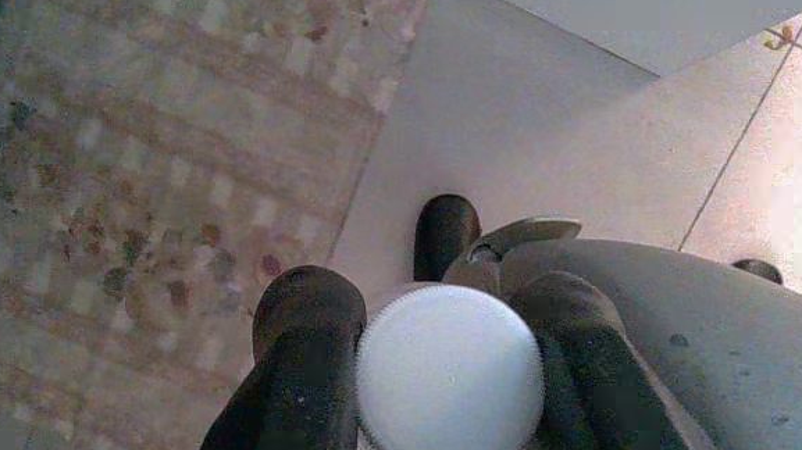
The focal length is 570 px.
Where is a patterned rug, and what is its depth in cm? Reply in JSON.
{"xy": [196, 93], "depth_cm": 60.0}
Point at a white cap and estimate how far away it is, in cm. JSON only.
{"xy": [451, 389], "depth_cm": 7.8}
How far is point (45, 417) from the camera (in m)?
0.67
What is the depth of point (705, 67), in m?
0.58
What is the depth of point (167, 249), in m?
0.63
